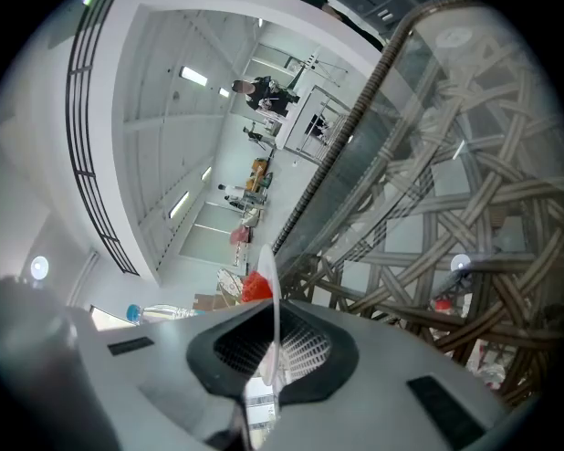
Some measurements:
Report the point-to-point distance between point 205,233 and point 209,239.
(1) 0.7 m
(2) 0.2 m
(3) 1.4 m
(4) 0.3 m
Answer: (4)
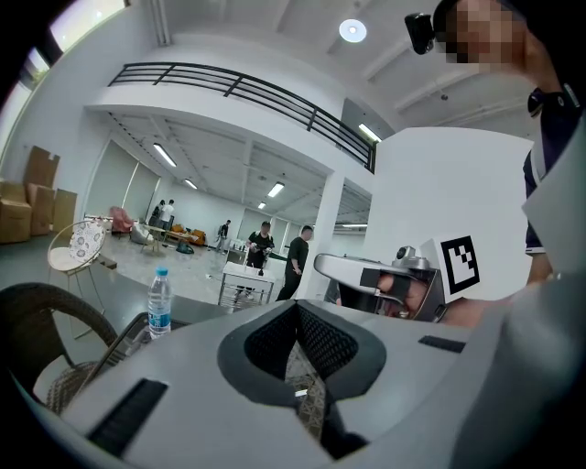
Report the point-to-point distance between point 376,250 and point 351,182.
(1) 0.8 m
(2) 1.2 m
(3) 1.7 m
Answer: (2)
